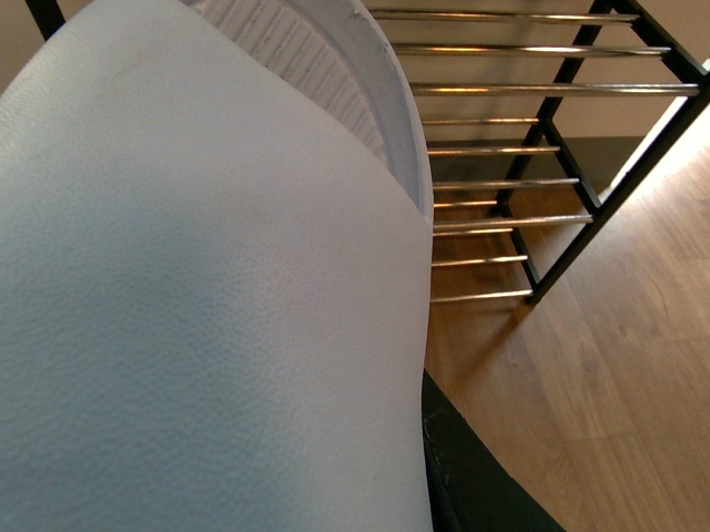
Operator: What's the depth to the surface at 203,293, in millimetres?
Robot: 62mm
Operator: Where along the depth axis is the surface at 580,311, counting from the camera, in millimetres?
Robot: 683mm
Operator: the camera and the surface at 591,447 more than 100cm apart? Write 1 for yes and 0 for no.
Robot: 0
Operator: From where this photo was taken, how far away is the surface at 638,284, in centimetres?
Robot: 72.0cm
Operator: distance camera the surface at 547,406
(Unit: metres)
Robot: 0.603m
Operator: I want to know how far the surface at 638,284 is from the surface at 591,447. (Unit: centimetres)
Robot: 29.6cm
